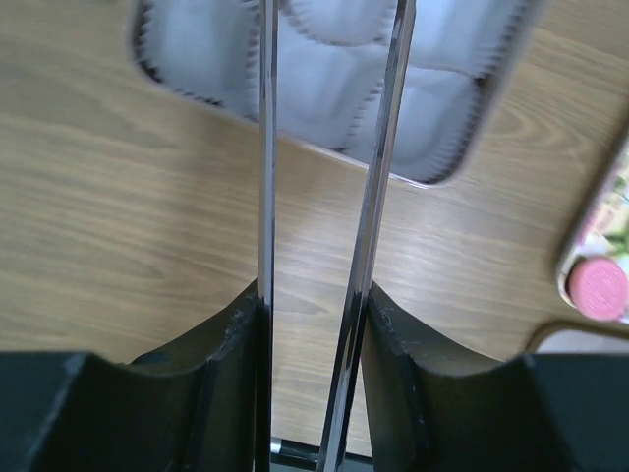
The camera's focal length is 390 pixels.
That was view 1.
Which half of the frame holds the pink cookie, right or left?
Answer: right
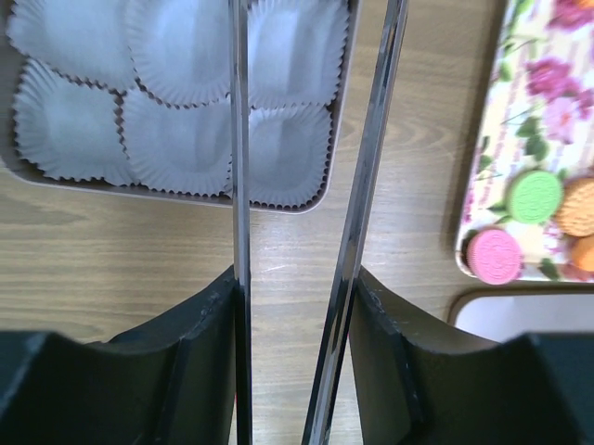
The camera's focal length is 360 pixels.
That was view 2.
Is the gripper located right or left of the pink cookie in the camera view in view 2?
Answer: left
